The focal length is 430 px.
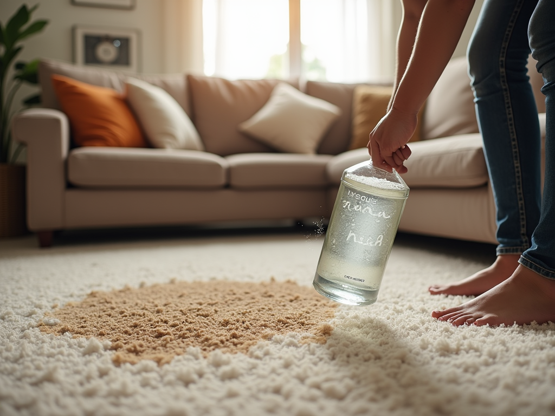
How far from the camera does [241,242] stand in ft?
6.45

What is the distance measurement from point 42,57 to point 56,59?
0.32 feet

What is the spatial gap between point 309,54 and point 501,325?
3.44 meters

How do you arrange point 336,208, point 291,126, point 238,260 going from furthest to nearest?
point 291,126 → point 238,260 → point 336,208

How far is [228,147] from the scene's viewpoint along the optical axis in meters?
2.59

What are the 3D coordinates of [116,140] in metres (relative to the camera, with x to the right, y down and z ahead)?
(-0.80, -0.34, 2.14)

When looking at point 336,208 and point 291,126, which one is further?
point 291,126

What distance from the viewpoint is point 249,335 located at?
699mm

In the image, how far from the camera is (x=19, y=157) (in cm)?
315

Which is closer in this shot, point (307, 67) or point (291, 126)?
point (291, 126)

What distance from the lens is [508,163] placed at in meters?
0.90

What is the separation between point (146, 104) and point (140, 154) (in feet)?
1.52

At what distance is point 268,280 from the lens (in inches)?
45.6

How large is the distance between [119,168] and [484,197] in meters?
1.44

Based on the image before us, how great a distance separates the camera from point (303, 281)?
1139 millimetres

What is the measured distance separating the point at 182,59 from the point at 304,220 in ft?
5.61

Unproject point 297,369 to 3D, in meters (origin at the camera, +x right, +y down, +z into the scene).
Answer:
(0.03, 0.21, 0.57)

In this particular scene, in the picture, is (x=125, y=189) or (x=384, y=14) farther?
(x=384, y=14)

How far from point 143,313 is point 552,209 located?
75 centimetres

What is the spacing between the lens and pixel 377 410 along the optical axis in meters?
0.47

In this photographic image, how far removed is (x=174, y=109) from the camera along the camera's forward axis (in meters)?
2.38

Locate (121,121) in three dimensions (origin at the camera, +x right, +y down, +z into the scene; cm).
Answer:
(-80, -44, 219)

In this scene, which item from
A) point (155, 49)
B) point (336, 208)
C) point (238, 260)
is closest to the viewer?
point (336, 208)
